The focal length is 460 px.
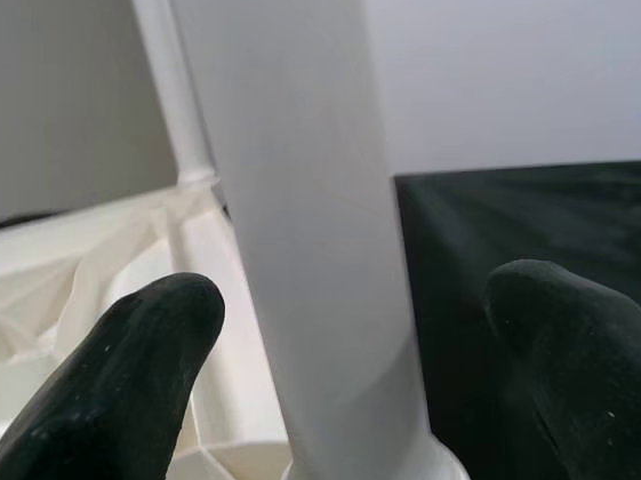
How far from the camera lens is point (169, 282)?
91mm

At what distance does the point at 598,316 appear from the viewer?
70 millimetres

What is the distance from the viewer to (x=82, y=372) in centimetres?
6.2

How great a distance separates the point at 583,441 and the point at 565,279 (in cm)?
2.8

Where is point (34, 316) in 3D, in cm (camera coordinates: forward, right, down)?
(37.1, -23.4, 6.2)

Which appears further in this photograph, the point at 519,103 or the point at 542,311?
the point at 519,103

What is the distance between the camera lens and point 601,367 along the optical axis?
66 mm

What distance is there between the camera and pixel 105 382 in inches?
2.40

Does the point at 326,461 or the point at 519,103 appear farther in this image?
the point at 519,103

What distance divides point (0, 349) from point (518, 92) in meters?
0.52

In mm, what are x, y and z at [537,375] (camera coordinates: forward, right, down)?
(82, 39, 24)

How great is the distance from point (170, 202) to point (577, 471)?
536mm

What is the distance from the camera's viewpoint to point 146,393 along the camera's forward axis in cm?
6.7

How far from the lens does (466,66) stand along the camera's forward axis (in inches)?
19.32

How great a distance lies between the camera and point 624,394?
0.06m

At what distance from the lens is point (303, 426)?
101mm

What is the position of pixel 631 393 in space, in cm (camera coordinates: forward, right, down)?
(6.1, 4.1, 2.0)

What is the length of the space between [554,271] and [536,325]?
0.040 feet

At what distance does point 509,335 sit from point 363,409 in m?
0.03

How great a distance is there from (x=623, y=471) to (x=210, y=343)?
7.1cm
